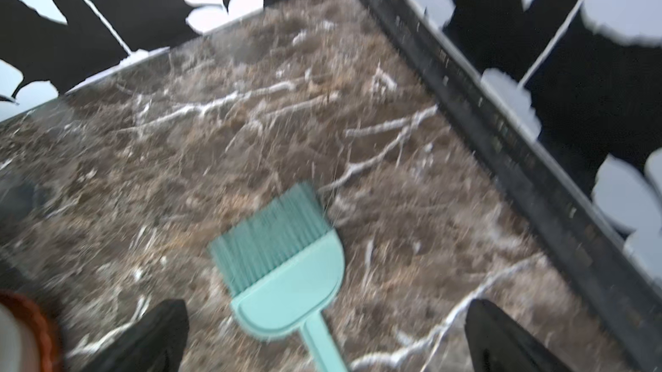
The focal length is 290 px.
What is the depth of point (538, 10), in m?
0.30
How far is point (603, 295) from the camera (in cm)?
25.1
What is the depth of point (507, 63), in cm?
36.1
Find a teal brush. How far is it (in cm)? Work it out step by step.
Location: (279, 256)
Opposite edges: (240, 323), (340, 284)
Size in pixels = sqrt((340 - 240)^2 + (323 - 284)^2) = 107 px
Actual size ≈ 10.4 cm
Distance from the camera = focal length * actual size / size in pixels = 290 * 10.4 / 107 = 28.2 cm
